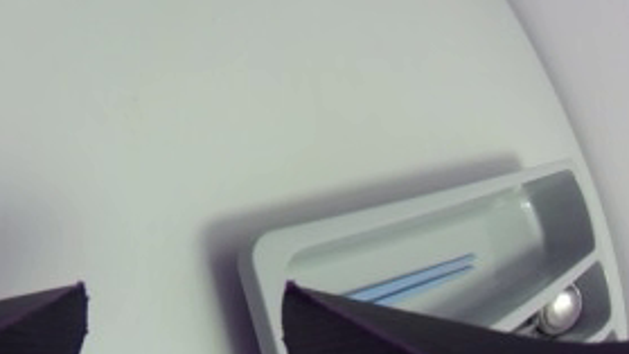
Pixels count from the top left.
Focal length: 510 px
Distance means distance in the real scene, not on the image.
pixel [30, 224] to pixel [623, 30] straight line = 701 mm
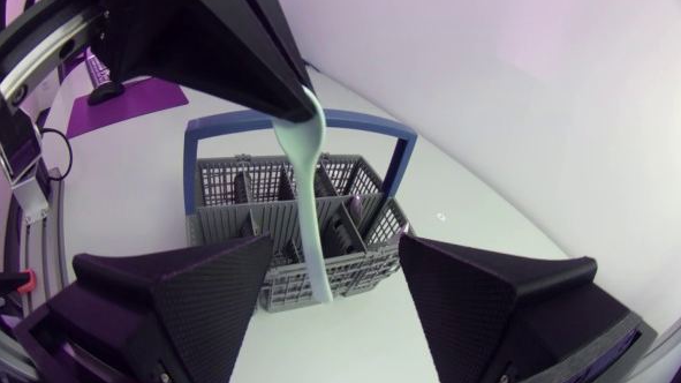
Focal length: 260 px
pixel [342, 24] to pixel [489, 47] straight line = 525 mm
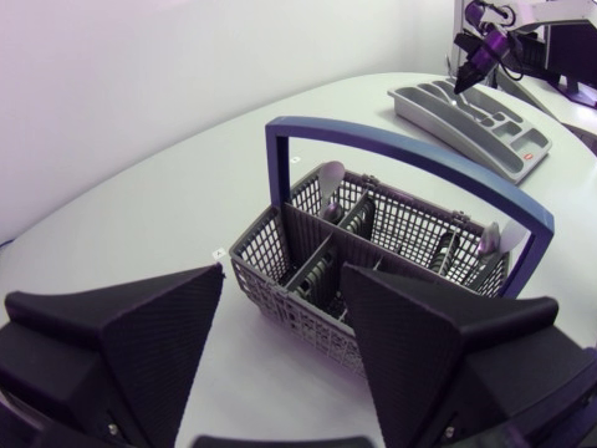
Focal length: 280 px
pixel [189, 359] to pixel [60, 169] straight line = 662 mm
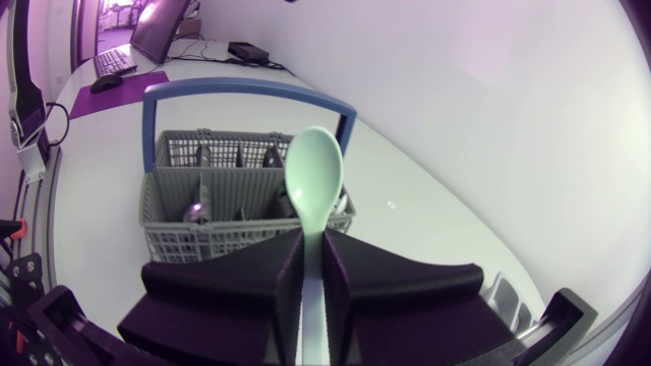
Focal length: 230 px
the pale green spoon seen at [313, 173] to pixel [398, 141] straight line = 680 mm
